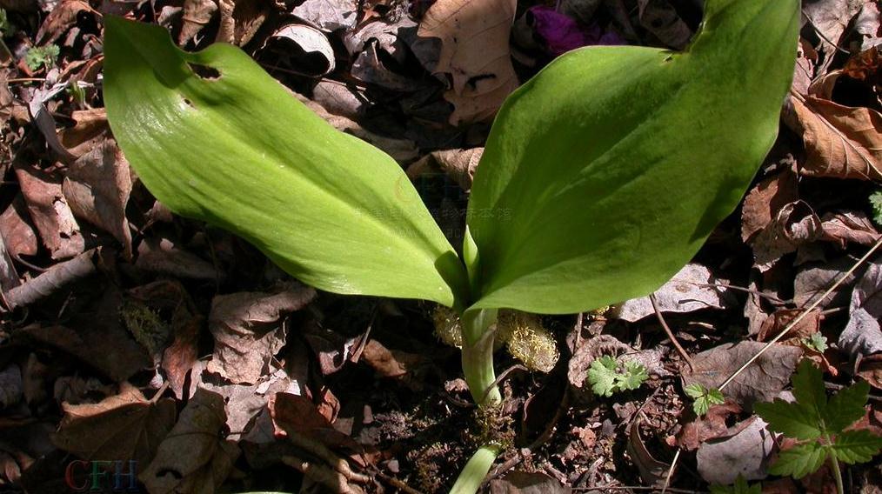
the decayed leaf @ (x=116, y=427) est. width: 3 cm.
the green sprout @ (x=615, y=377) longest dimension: 2 cm.
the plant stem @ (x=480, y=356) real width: 1 cm.
